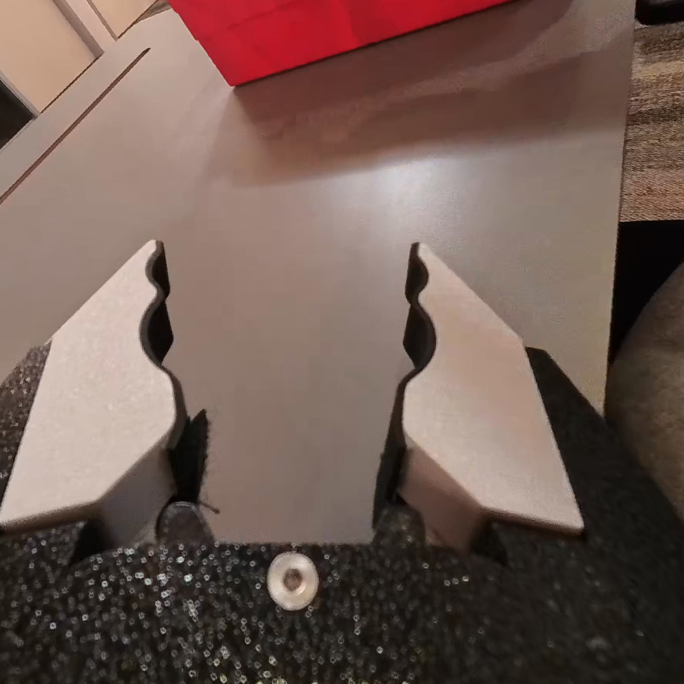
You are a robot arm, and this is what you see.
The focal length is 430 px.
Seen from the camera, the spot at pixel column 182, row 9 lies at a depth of 302 millimetres.
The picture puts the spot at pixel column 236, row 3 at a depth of 293 millimetres.
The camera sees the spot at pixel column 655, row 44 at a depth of 1224 millimetres.
